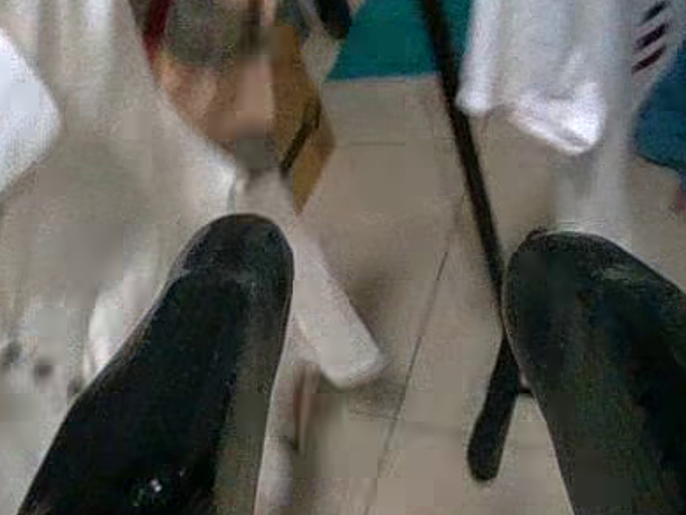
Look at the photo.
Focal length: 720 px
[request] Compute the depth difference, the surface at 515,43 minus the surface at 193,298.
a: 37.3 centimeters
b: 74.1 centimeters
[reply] a
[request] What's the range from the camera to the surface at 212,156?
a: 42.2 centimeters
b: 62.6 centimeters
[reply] a
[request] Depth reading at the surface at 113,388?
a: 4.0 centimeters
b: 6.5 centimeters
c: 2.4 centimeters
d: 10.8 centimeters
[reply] b
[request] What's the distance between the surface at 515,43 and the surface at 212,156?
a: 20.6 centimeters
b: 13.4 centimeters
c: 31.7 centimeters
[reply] a
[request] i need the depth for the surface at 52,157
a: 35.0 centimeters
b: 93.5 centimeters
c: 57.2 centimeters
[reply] a
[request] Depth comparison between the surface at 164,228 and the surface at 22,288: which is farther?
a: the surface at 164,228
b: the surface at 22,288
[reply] a
